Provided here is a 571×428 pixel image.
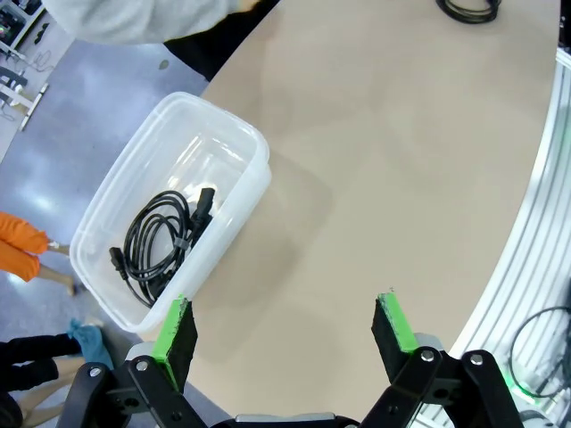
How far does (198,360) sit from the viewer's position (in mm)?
475

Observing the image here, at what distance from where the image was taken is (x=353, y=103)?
1.672 feet

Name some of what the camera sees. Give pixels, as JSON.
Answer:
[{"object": "clear plastic tub", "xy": [241, 143]}]

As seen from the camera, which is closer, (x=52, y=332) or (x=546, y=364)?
(x=546, y=364)

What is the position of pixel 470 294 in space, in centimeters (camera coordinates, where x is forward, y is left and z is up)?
(40.5, -26.8, -10.8)

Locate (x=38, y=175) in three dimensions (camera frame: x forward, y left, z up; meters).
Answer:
(1.975, 1.903, 0.346)

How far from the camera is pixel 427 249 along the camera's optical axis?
17.10 inches

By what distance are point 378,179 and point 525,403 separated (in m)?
0.477

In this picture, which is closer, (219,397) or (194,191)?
(219,397)

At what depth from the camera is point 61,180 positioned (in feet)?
6.153

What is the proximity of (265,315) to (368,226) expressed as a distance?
0.659 feet

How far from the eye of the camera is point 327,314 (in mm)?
448

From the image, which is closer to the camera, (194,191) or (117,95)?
(194,191)

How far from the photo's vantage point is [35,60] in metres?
2.538

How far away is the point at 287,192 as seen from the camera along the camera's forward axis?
1.647 ft

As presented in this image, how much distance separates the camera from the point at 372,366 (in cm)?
41.6

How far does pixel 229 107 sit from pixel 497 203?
486 mm

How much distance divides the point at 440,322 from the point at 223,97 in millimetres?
532
